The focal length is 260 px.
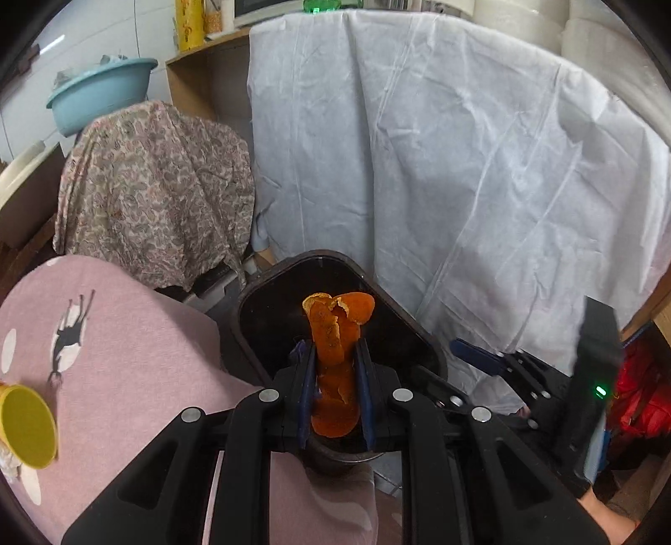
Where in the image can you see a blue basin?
[101, 97]

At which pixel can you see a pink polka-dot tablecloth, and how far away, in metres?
(126,356), 0.137 metres

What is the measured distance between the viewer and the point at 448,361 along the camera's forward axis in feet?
1.342

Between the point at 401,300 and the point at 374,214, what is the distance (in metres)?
0.151

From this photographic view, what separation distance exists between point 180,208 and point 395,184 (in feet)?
1.811

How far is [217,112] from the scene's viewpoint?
2.723 feet

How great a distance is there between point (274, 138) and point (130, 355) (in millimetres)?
400

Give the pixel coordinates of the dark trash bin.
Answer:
[424, 340]

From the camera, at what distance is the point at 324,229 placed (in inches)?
18.71

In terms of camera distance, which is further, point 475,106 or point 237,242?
point 237,242

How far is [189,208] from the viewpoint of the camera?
0.594 meters

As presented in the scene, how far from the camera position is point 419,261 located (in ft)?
1.164

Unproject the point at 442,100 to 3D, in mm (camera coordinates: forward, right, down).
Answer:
(215, 117, -199)

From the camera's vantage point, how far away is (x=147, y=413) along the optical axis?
0.383 ft

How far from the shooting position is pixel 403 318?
344 mm

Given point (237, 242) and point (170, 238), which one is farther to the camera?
point (237, 242)

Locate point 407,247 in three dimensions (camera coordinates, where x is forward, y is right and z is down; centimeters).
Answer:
(35.9, 10.2, -4.8)

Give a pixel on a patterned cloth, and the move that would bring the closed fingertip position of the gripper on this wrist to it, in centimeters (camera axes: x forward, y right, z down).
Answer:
[155,189], offset (34.3, -43.0, -25.3)

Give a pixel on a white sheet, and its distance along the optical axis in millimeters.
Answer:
(461, 168), 239 millimeters

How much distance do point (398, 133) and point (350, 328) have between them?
0.863 ft

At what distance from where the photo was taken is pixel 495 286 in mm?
269

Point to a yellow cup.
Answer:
(25, 428)

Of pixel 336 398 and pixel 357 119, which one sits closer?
pixel 336 398
